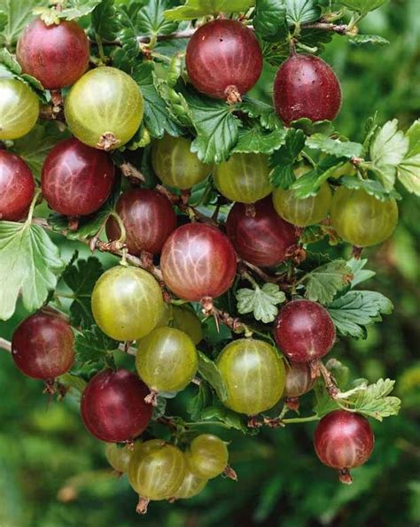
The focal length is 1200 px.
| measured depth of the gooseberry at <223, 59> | 31.2 centimeters. |
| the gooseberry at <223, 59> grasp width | 2.0 centimeters. |
